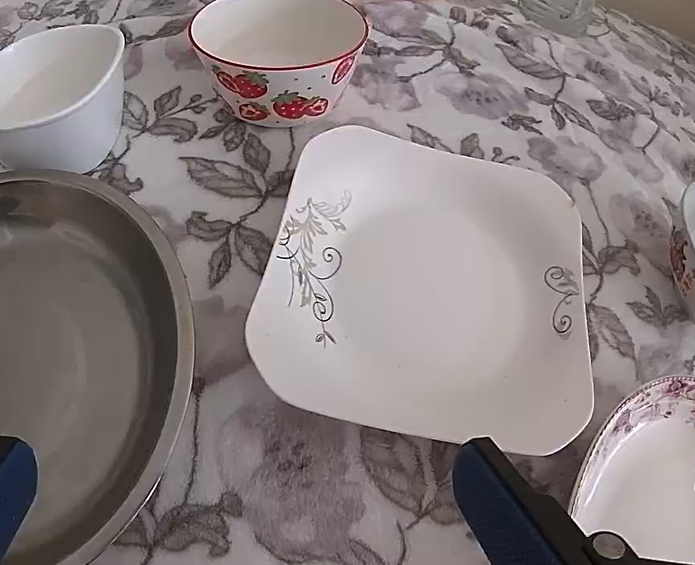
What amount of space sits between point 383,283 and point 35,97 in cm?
28.3

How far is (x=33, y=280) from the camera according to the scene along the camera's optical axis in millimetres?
234

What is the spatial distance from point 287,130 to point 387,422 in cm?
20.1

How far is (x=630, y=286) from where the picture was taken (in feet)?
0.925

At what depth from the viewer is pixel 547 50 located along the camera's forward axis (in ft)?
1.321

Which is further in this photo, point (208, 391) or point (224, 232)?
point (224, 232)

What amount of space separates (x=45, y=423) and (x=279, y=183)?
0.615 ft

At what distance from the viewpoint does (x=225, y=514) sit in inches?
7.51

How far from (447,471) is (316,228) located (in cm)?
13.8

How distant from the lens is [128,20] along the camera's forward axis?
367 mm

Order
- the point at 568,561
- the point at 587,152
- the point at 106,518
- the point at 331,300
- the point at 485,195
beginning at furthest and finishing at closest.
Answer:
the point at 587,152 → the point at 485,195 → the point at 331,300 → the point at 106,518 → the point at 568,561

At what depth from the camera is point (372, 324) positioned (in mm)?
242

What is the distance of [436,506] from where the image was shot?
8.05 inches

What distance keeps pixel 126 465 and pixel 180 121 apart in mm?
228

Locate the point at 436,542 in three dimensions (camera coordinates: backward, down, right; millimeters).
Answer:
(-196, 114, 45)

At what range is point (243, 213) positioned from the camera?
0.894 feet

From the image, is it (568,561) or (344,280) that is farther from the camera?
(344,280)

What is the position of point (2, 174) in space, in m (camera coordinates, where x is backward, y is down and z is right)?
(-0.228, -0.066, -0.196)

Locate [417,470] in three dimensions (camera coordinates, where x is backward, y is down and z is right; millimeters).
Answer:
(-212, 84, 35)

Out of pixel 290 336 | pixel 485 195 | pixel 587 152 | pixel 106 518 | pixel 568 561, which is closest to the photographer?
pixel 568 561

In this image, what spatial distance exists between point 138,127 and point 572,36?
17.32 inches

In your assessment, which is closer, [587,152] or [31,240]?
[31,240]

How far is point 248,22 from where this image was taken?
0.320 meters
